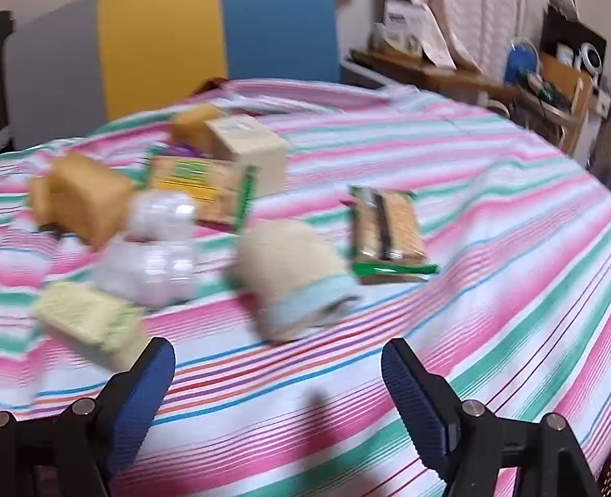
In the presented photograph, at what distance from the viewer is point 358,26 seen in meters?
1.137

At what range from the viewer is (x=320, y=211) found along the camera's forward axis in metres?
0.277

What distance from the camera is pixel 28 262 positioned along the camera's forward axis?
0.200 metres

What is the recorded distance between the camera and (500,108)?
863 millimetres

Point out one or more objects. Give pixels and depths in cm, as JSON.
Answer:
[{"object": "wafer pack", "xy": [389, 227], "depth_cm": 22.8}, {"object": "sock", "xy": [295, 274], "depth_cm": 16.4}]

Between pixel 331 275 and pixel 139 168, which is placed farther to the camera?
pixel 139 168

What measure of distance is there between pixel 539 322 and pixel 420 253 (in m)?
0.109

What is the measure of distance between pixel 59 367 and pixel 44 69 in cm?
101.2

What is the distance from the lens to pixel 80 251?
0.700ft

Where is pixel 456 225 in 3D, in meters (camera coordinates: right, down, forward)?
(0.135, -0.020, 0.263)

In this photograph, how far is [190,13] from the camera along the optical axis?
0.705 metres

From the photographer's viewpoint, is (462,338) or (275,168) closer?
(462,338)

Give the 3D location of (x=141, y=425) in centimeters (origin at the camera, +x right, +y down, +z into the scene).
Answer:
(-4.6, 5.1, 7.3)

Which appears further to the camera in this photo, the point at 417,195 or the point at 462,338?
the point at 417,195

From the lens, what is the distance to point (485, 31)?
1.089 metres

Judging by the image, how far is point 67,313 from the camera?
0.439 feet

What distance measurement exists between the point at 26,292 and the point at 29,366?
0.250ft

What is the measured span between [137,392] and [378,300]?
0.158 m
